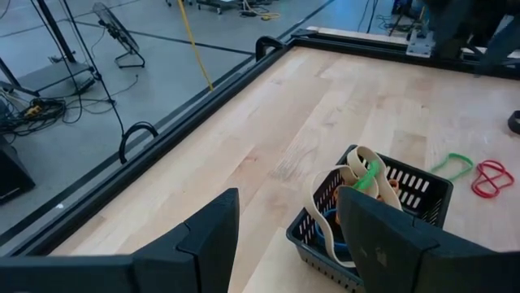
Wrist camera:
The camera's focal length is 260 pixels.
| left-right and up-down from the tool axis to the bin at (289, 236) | 1.3 cm to the right; 9.0 cm down |
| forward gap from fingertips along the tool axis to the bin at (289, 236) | 8.7 cm |
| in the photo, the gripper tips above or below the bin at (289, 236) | above |
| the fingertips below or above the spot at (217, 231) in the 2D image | above |
